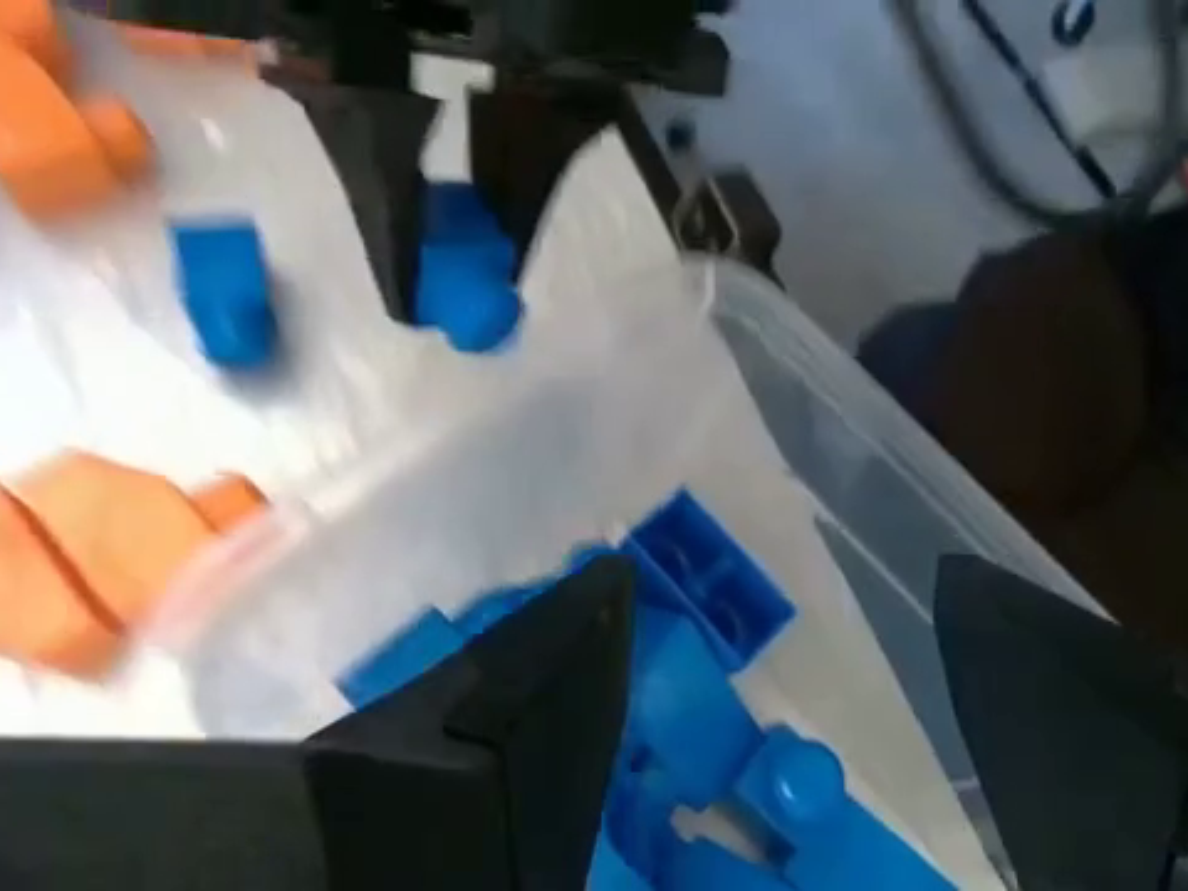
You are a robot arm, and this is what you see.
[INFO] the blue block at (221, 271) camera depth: 0.318 m.
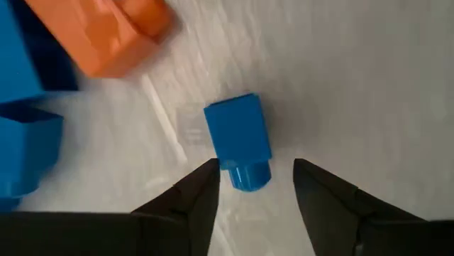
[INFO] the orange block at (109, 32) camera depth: 0.123 m.
